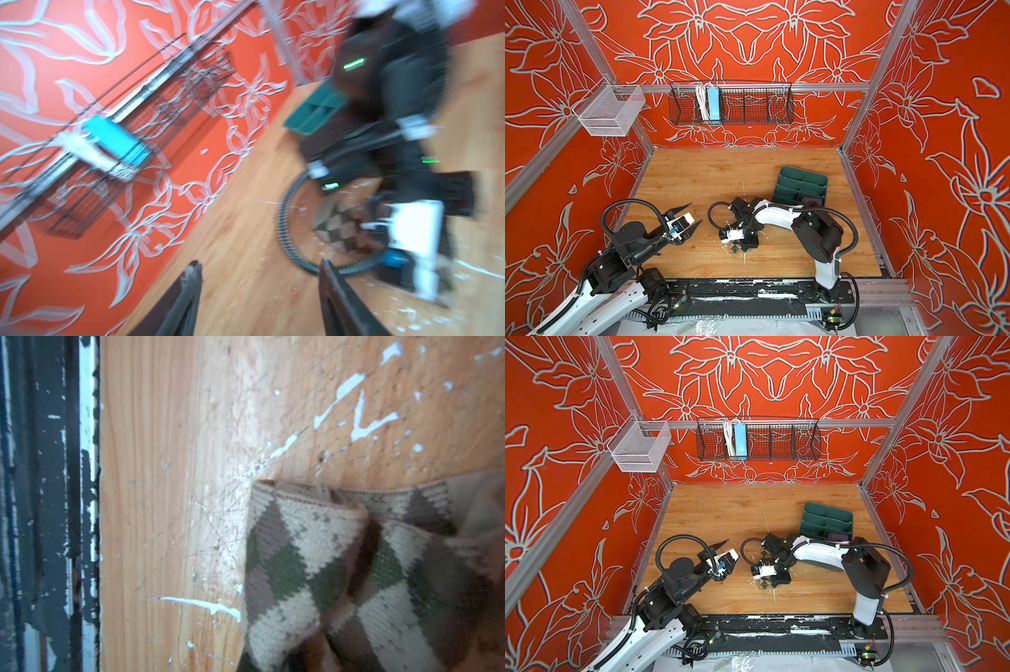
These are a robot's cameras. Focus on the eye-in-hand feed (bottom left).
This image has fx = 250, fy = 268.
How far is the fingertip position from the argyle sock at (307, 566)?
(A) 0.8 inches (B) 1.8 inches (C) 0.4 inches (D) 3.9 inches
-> (B)
